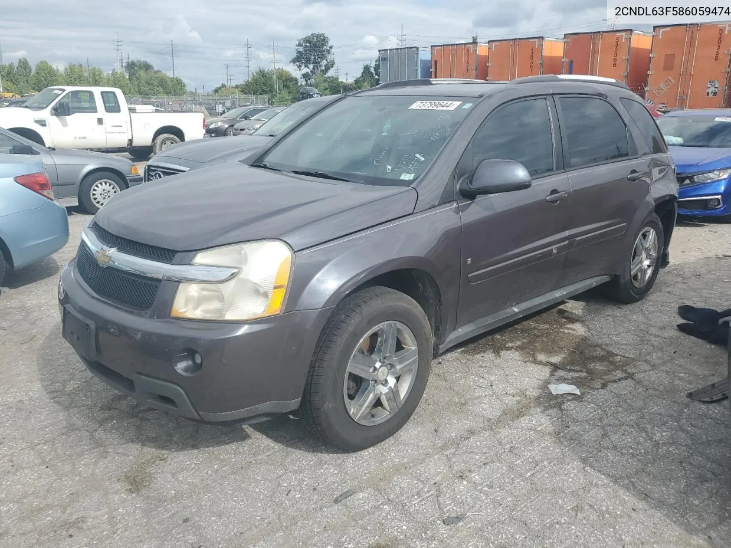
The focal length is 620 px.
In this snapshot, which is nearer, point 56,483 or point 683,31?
point 56,483

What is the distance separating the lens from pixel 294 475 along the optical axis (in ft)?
9.53

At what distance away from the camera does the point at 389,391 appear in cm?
309

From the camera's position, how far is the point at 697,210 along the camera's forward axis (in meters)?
8.43

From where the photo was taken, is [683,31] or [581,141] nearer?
[581,141]

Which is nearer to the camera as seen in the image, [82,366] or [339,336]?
[339,336]

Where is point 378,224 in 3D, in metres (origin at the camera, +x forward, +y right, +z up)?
(2.99, 0.06, 0.24)

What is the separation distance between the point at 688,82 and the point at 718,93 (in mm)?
968

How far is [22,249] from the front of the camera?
5.31 m

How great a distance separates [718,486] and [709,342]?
190 centimetres

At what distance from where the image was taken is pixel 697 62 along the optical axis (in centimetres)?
1926

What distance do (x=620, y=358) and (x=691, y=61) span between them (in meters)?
18.8

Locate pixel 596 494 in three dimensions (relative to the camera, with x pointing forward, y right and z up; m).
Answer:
(2.76, 1.03, -0.98)

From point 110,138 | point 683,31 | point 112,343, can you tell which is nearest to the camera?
point 112,343

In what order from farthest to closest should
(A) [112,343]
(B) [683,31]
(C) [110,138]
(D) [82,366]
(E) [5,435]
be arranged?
(B) [683,31] > (C) [110,138] > (D) [82,366] > (E) [5,435] > (A) [112,343]

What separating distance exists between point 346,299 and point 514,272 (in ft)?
4.29

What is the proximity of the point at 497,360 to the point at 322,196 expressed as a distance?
178cm

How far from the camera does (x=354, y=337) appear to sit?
9.28ft

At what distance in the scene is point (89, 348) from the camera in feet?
9.45

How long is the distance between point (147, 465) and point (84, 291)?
35.6 inches

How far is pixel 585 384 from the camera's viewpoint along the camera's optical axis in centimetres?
383

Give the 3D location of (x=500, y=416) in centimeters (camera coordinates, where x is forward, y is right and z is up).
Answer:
(344, 75, -79)

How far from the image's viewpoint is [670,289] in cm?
566
